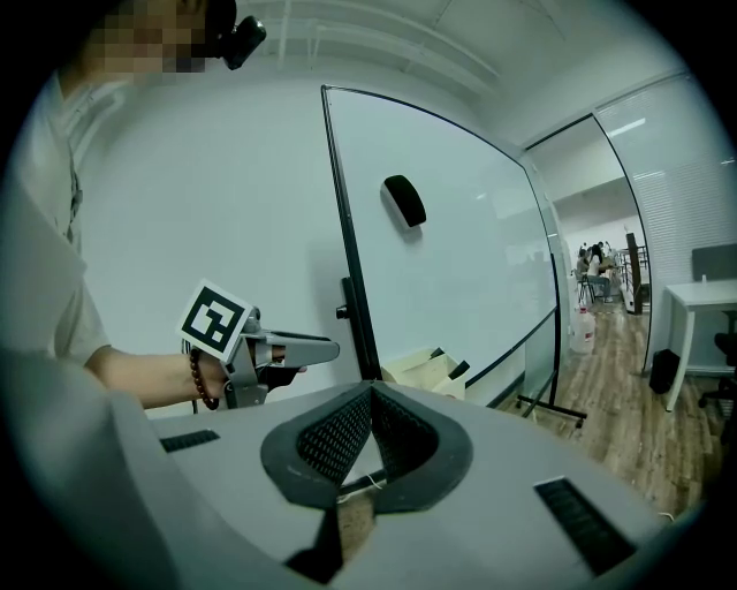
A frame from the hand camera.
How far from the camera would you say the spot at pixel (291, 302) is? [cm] I'd say 70.5 cm.
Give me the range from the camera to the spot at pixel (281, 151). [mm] It's 700 mm away.
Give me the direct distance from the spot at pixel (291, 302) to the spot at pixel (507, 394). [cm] Roughly 188.8 cm in a straight line.
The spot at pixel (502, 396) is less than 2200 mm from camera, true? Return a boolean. true
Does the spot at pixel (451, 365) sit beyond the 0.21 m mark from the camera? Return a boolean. true
